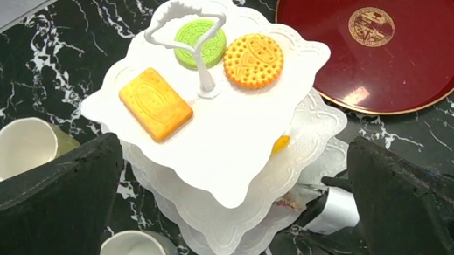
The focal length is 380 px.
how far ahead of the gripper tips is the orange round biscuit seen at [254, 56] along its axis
0.133 m
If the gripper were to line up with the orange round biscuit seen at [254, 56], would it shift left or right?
Right
